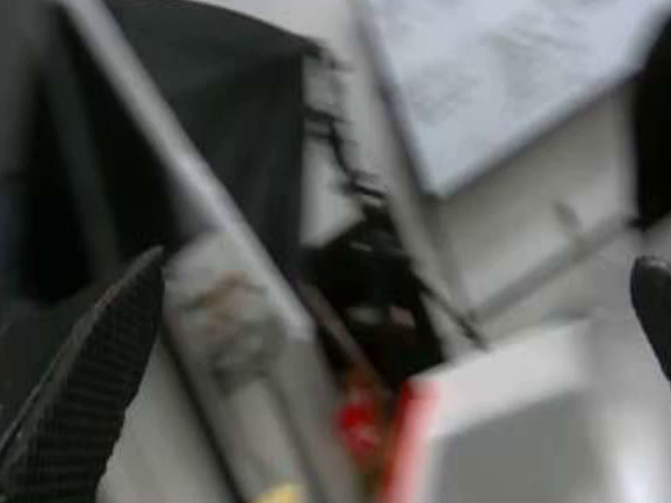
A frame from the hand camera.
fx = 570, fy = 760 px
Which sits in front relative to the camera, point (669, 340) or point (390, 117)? Point (669, 340).
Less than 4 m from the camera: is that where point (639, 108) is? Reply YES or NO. YES.
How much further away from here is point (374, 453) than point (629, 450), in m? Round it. Roughly 2.2 m.
